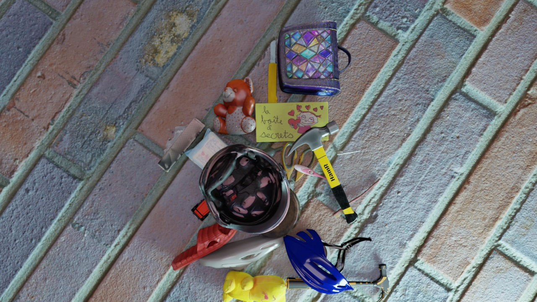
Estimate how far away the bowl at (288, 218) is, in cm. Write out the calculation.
Edge pixels: (293, 191), (264, 236)
Physical span parallel to the image plane ≈ 16.2 cm
Span in the image = √((293 − 264)² + (236 − 191)²) = 54 px
Focal length ≈ 380 px
Depth = focal length × physical span ÷ span in the image = 380 × 16.2 ÷ 54 = 114.0 cm
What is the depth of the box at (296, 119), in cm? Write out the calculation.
Edge pixels: (255, 123), (328, 120)
Physical span parallel to the image plane ≈ 22.4 cm
Span in the image = √((328 − 255)² + (123 − 120)²) = 73 px
Depth = focal length × physical span ÷ span in the image = 380 × 22.4 ÷ 73 = 116.6 cm
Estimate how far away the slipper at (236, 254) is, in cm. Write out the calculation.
Edge pixels: (201, 264), (283, 242)
Physical span parallel to the image plane ≈ 25.9 cm
Span in the image = √((283 − 201)² + (264 − 242)²) = 85 px
Depth = focal length × physical span ÷ span in the image = 380 × 25.9 ÷ 85 = 115.8 cm
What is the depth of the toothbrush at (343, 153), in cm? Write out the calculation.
Edge pixels: (338, 152), (360, 151)
Physical span parallel to the image plane ≈ 6.6 cm
Span in the image = √((360 − 338)² + (152 − 151)²) = 22 px
Depth = focal length × physical span ÷ span in the image = 380 × 6.6 ÷ 22 = 114.0 cm
